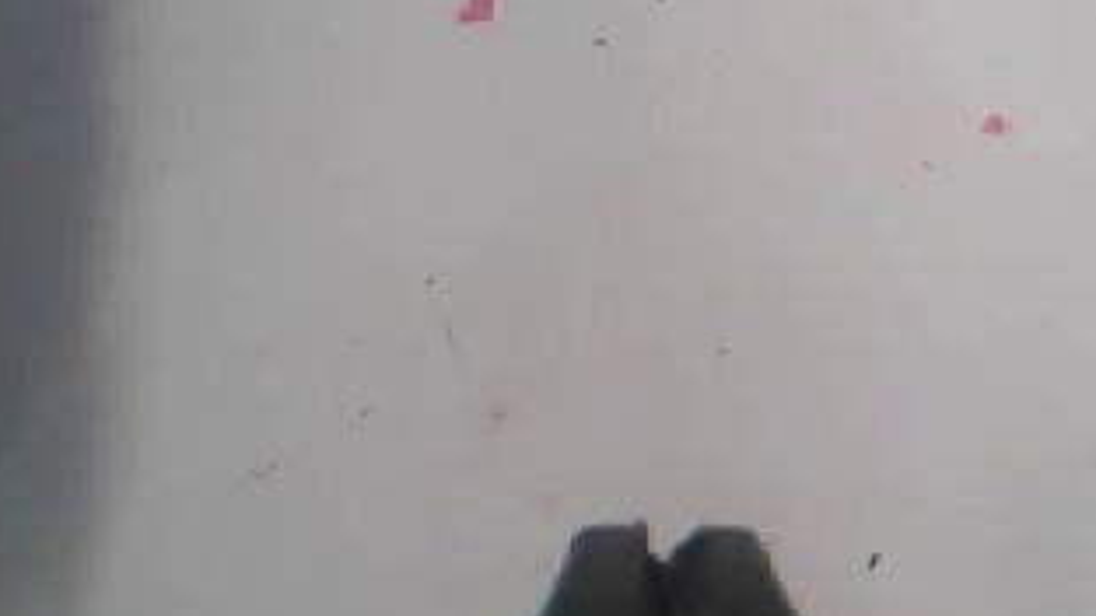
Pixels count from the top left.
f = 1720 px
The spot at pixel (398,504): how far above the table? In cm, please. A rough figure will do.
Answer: About 0 cm.
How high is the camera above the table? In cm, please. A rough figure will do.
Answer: About 22 cm.
